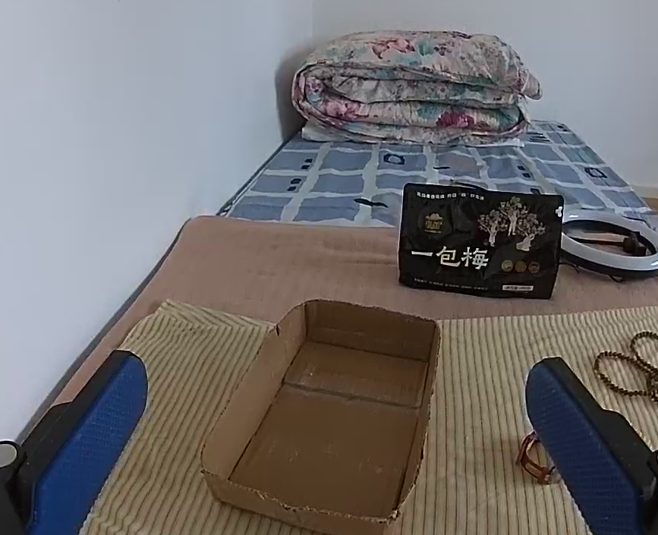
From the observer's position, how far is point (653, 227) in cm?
83.8

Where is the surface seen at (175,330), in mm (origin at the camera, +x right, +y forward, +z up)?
(-201, 592, -85)

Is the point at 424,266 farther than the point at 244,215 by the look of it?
No

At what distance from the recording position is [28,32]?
38.8cm

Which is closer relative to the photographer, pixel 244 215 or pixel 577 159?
pixel 244 215

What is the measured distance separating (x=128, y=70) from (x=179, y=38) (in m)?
0.17

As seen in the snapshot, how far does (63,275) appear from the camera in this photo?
20.50 inches

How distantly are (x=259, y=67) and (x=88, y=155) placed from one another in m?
0.72

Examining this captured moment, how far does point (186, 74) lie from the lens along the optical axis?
2.537 feet

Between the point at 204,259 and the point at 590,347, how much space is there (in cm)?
59.6

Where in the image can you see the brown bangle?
(530, 464)

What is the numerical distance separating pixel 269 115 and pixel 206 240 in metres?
0.60

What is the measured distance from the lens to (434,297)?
0.66m

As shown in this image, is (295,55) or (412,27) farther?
(412,27)

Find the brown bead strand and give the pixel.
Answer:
(646,366)

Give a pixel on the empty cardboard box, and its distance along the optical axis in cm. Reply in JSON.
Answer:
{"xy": [331, 423], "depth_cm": 46.2}

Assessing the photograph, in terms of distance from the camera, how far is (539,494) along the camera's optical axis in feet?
1.21

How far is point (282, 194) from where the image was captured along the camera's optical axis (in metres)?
1.05

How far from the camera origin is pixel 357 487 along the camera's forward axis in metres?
0.39

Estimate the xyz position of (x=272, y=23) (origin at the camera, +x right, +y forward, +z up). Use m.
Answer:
(-0.161, 1.191, 0.686)
